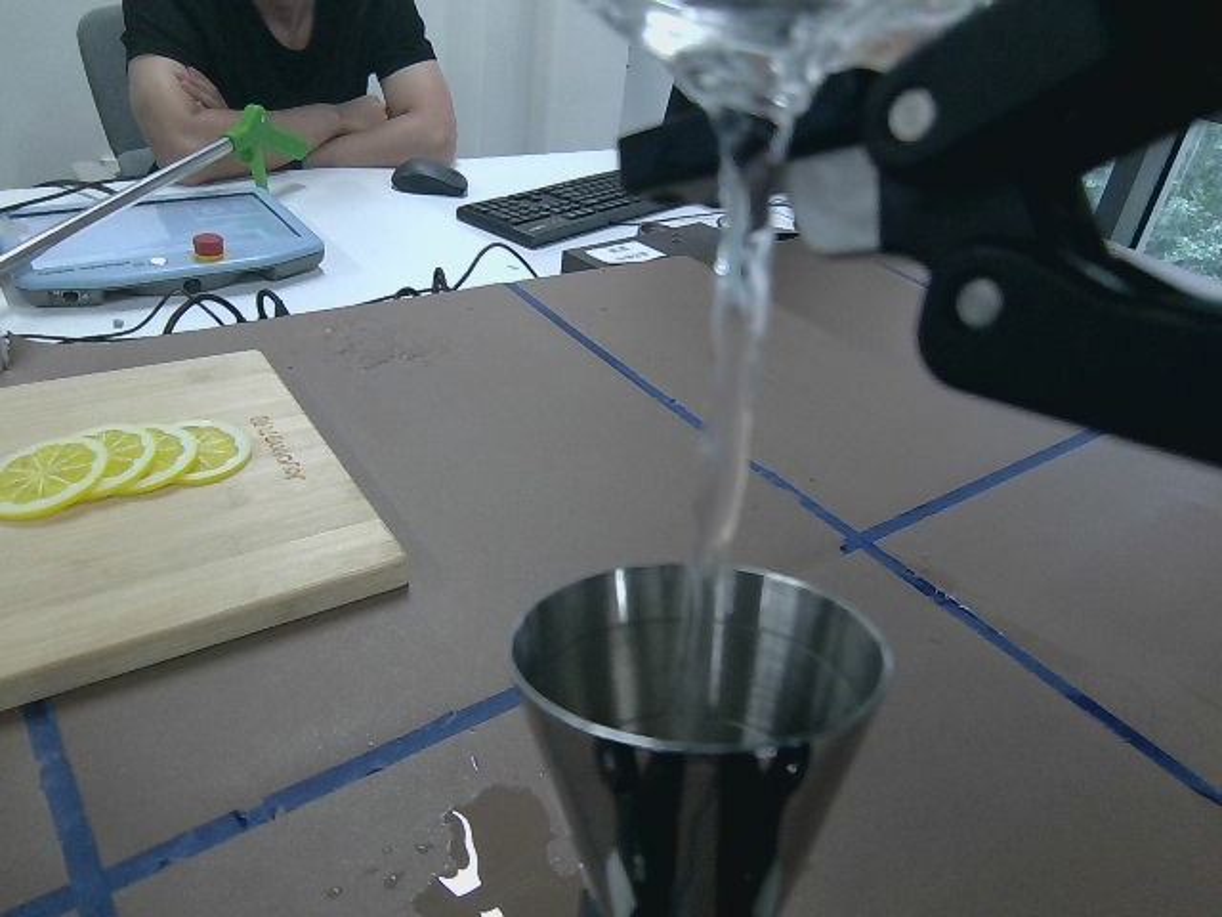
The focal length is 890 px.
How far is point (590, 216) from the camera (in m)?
1.214
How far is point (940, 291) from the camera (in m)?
0.088
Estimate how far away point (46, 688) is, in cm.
34.8
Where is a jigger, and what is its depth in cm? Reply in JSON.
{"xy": [715, 772], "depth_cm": 10.8}
